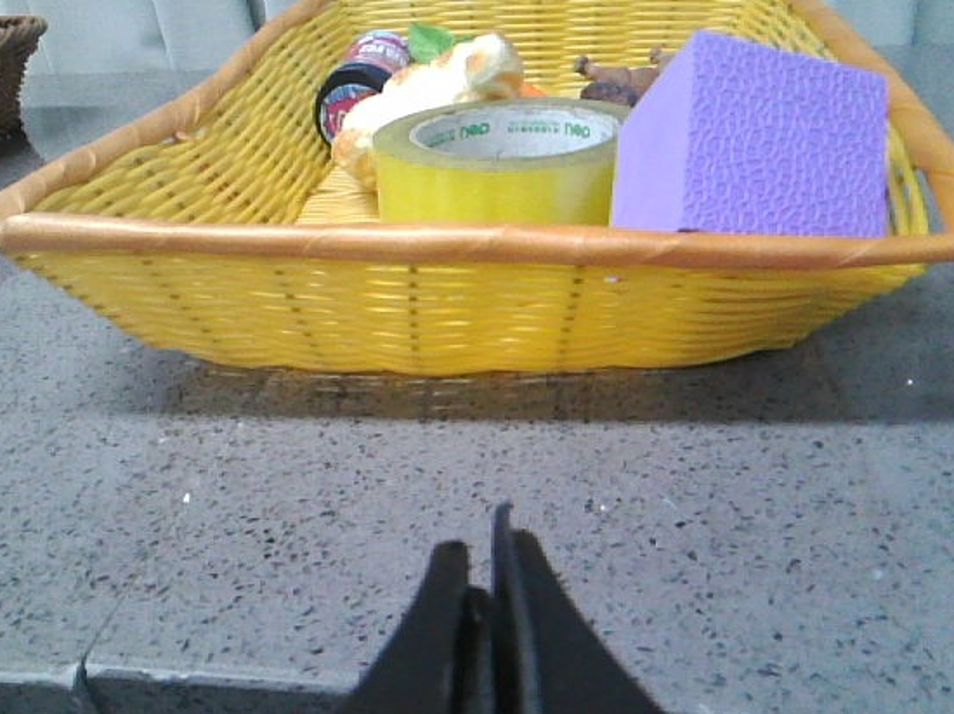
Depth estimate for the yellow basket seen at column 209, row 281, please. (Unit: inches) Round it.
It's roughly 10 in from the lens.
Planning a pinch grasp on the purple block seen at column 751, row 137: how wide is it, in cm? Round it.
Around 5 cm, I'd say.
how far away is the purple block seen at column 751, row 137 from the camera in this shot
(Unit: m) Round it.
The depth is 0.24 m.
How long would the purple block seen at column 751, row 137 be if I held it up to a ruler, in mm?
Somewhere around 79 mm.
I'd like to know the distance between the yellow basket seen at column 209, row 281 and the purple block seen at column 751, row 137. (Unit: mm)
About 162 mm apart.
